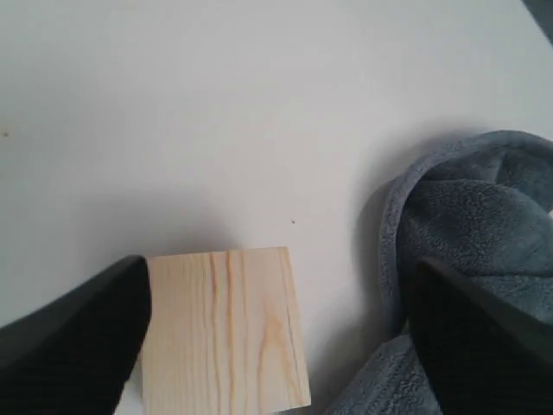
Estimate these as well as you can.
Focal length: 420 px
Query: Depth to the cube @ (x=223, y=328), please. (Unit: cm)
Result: 21.1 cm
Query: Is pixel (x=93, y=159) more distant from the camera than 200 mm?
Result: yes
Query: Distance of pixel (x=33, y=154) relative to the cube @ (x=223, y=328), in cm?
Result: 18.7 cm
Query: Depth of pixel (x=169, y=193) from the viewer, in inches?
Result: 12.1 in
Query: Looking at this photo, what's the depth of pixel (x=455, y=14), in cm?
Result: 46.0 cm
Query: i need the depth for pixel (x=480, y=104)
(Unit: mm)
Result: 422 mm
